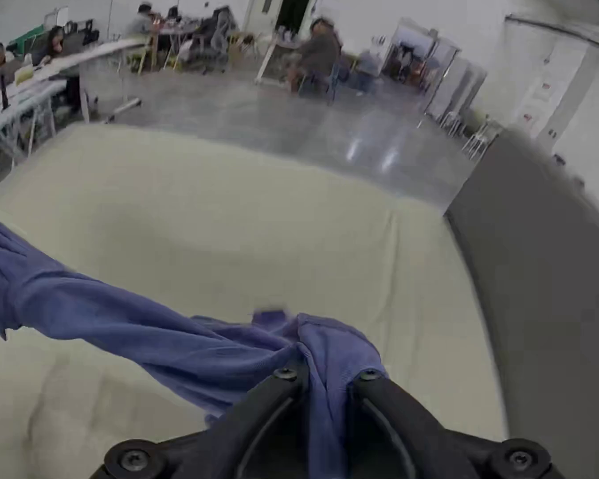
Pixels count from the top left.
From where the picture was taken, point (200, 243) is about 60.8 centimeters away.
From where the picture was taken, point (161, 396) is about 35.3 centimeters away.
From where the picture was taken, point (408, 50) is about 503.6 centimeters away.
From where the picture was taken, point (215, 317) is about 48.8 centimeters away.
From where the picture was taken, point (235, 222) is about 68.4 centimeters away.
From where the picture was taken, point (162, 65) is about 356.4 centimeters away.
